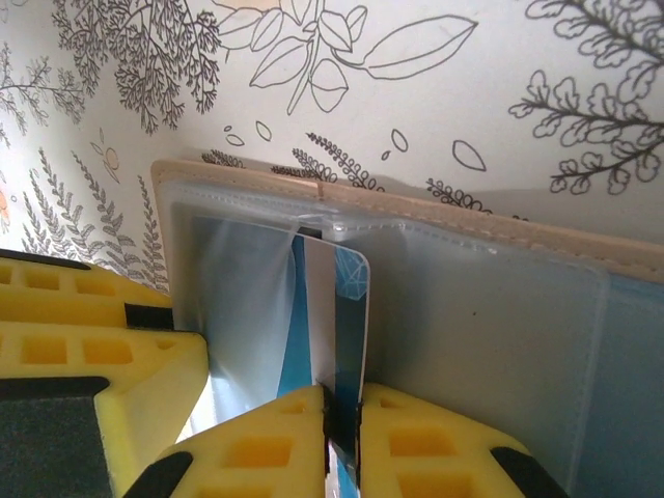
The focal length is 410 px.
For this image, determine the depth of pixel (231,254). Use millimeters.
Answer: About 103 millimeters from the camera.
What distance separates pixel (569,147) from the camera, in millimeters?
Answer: It's about 60 millimeters away.
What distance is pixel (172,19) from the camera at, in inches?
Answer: It's about 4.0 inches away.
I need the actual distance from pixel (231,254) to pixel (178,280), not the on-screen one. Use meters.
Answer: Best guess: 0.027 meters.
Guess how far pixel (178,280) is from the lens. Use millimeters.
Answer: About 119 millimeters from the camera.
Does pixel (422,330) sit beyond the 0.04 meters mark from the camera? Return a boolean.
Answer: True
